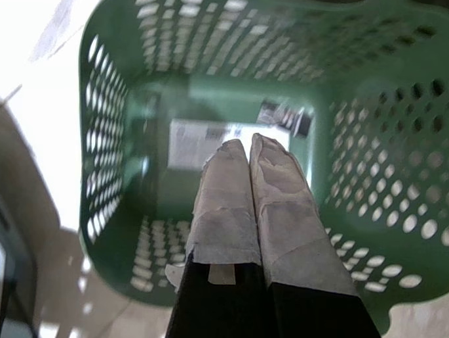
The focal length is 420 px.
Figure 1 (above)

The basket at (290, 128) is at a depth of 70.0 cm.
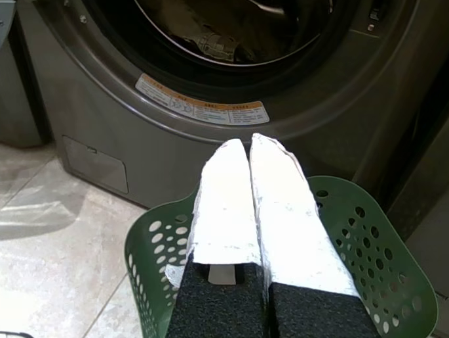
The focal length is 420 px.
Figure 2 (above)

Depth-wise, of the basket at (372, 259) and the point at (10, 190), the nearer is the basket at (372, 259).
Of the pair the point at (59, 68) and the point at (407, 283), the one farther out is the point at (59, 68).
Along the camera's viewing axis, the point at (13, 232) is 91.4 cm out.
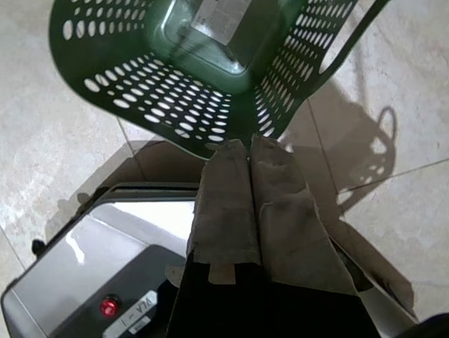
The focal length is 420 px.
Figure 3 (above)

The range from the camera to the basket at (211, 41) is 74.1 cm.
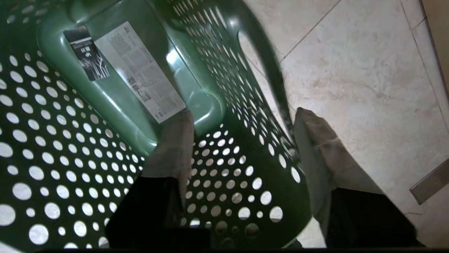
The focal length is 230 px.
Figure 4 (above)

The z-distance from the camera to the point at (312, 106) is 59.4 cm.
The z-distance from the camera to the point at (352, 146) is 68.1 cm.
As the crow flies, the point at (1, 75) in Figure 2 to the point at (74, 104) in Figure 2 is 20.1 cm.
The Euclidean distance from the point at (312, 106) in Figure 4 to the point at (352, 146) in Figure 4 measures 21.0 cm.
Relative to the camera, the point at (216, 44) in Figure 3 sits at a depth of 74.3 cm.
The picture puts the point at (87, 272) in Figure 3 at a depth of 60.4 cm.
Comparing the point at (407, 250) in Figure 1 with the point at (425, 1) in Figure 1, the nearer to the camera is the point at (425, 1) in Figure 1.
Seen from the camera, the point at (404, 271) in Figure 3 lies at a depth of 87.3 cm.
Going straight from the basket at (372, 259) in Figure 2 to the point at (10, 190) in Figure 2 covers 80.4 cm.
